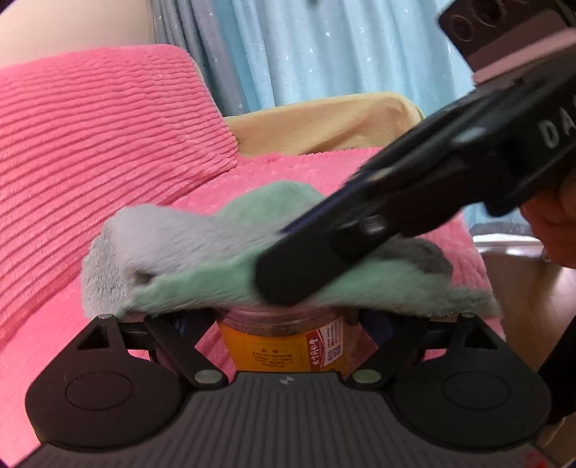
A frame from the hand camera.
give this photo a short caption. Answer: gripper around a cloth-covered can
Please report how much more distance separates the camera from pixel (336, 141) than from the point located at (288, 346). Measure in cm. Format: JSON Answer: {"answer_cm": 61.0}
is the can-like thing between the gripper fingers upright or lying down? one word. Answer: upright
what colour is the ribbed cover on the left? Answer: pinkish red
